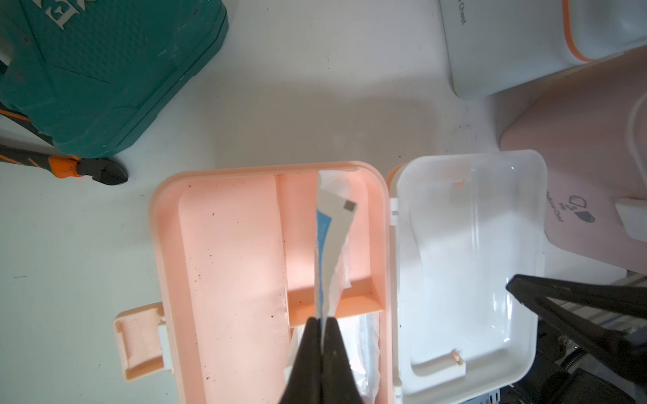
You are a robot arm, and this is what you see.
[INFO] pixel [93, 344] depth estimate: 10.3 inches
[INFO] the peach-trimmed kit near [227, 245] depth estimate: 6.7 inches
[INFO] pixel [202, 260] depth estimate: 6.6 inches
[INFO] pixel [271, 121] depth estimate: 10.3 inches
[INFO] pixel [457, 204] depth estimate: 8.1 inches
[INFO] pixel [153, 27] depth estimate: 7.4 inches
